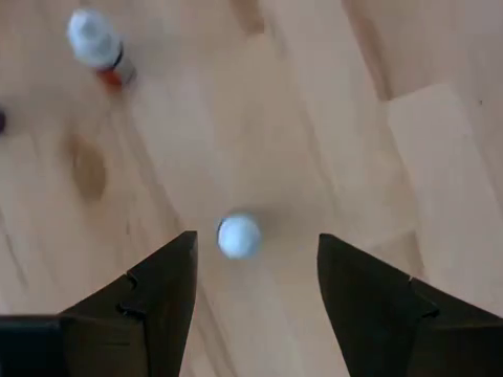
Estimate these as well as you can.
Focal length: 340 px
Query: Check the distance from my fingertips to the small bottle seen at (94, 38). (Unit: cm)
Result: Something like 10 centimetres.
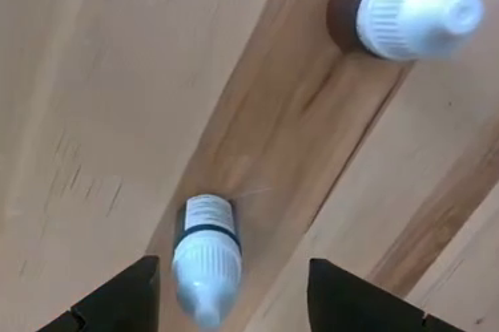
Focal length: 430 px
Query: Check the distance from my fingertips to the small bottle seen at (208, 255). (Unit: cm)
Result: Something like 1 centimetre.
